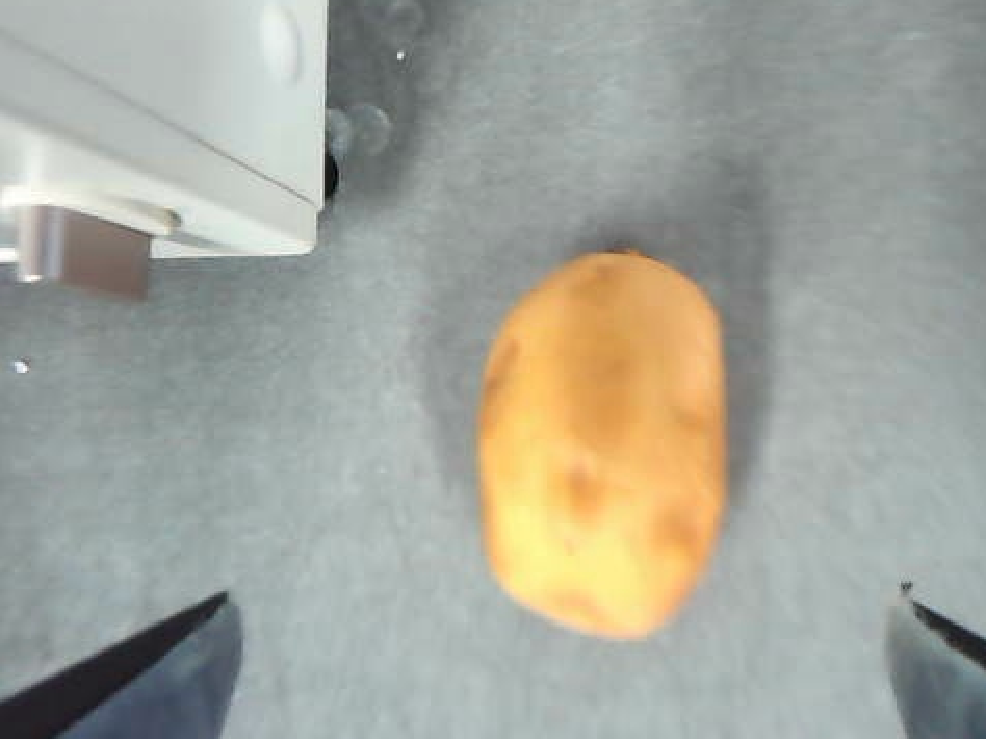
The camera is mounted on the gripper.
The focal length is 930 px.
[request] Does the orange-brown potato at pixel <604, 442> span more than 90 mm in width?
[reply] no
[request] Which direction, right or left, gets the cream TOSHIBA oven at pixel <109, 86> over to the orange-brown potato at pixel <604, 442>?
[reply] right
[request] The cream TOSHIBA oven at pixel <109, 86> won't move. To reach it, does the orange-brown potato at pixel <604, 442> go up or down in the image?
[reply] up
